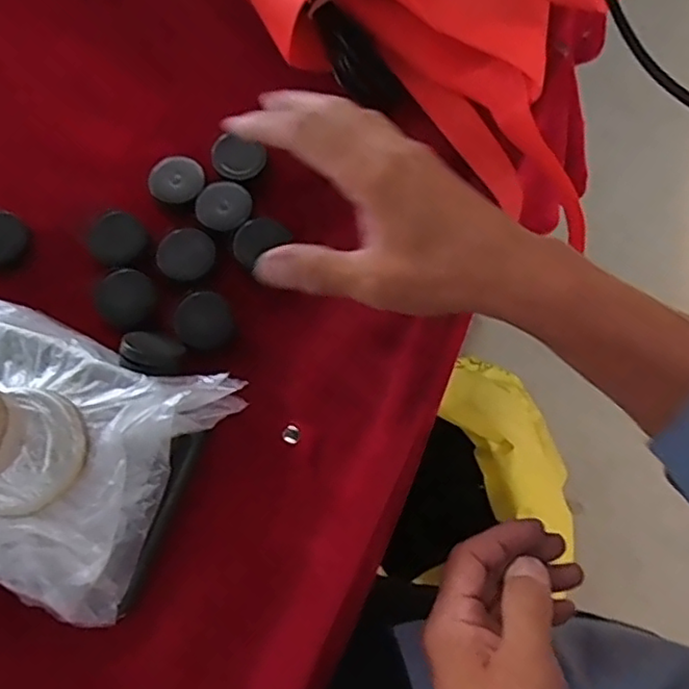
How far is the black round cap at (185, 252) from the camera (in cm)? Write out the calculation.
Edges: (155, 255), (216, 255)
Real size ~ 3.4 cm
Size in pixels = 216 - 155 = 61 px
Focal length ~ 640 px
Distance = focal length * real size / size in pixels = 640 * 3.4 / 61 = 35.7 cm
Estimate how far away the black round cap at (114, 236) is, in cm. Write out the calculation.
Edges: (86, 239), (150, 239)
Real size ~ 3.6 cm
Size in pixels = 150 - 86 = 64 px
Distance = focal length * real size / size in pixels = 640 * 3.6 / 64 = 36.0 cm
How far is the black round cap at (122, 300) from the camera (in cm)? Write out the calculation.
Edges: (94, 299), (157, 299)
Real size ~ 3.6 cm
Size in pixels = 157 - 94 = 63 px
Distance = focal length * real size / size in pixels = 640 * 3.6 / 63 = 36.6 cm
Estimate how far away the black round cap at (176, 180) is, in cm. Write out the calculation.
Edges: (147, 180), (205, 180)
Real size ~ 3.4 cm
Size in pixels = 205 - 147 = 58 px
Distance = focal length * real size / size in pixels = 640 * 3.4 / 58 = 37.5 cm
